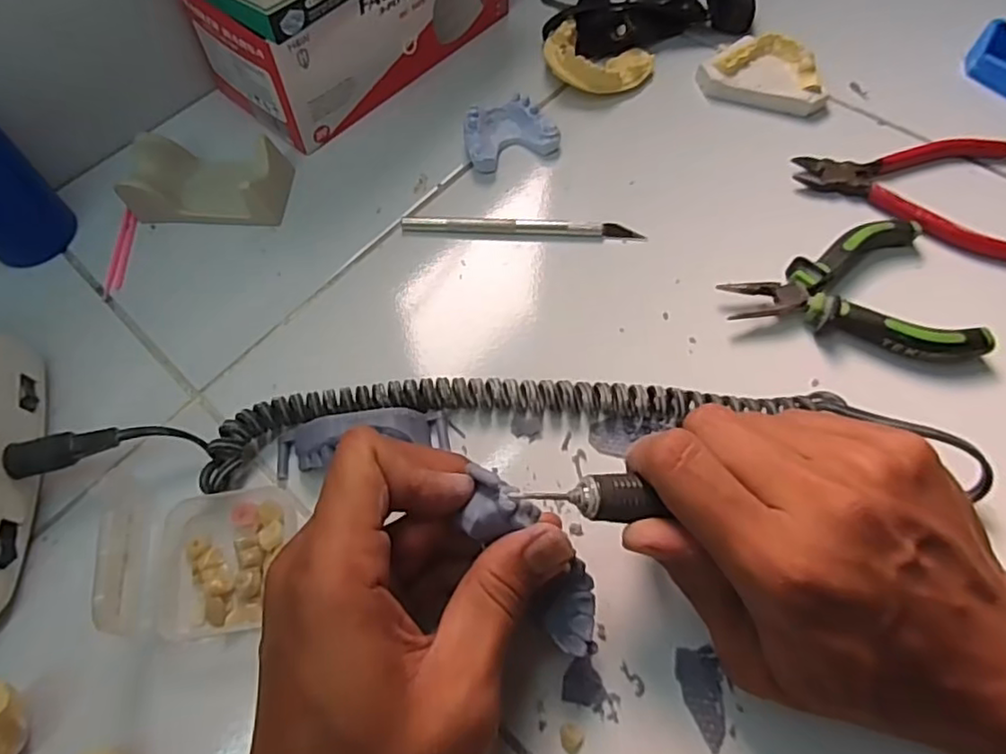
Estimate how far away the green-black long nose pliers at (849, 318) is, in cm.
31.9
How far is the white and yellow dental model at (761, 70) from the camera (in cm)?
41.2
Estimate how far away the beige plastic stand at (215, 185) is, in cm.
38.2
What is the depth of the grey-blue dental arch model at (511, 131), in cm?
40.1
